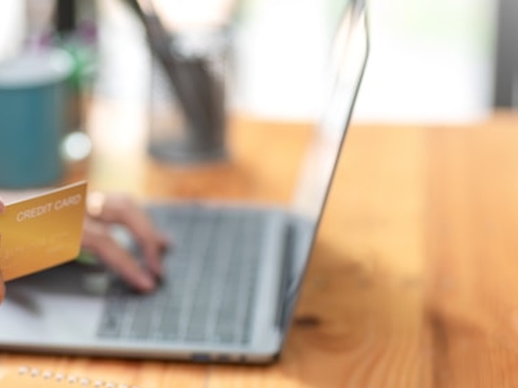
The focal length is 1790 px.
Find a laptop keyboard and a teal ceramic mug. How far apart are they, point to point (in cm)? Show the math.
Laptop keyboard: pixel (195, 281), depth ~ 122.3 cm
Teal ceramic mug: pixel (18, 120), depth ~ 140.0 cm
Difference across the image ~ 18.0 cm
Depth difference = 140.0 - 122.3 = 17.7 cm
Straight-line distance = sqrt(difference across the image**2 + depth difference**2) = sqrt(18.0**2 + 17.7**2) = 25.2 cm
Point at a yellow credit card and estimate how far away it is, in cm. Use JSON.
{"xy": [35, 231], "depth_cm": 103.1}
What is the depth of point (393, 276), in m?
1.240
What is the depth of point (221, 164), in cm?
148.5
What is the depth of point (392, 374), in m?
1.086
